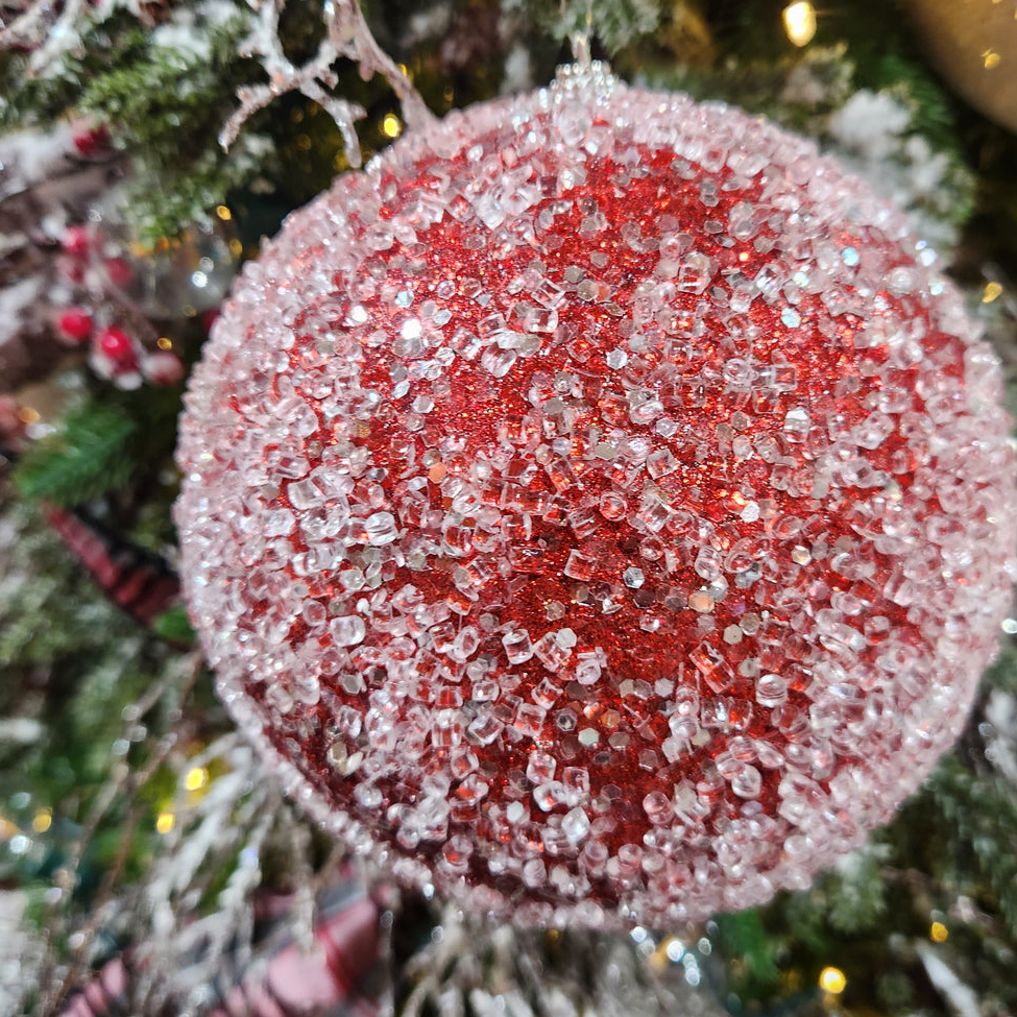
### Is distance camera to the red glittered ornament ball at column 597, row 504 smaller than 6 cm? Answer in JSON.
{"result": false}

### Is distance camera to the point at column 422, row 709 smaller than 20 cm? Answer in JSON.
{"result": true}

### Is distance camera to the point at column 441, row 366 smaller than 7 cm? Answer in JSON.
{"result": false}

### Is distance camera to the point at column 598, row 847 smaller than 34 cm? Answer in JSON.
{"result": true}

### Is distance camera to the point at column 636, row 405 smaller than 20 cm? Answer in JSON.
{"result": true}

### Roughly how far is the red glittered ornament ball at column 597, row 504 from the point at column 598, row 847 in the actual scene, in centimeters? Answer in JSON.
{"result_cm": 5.2}

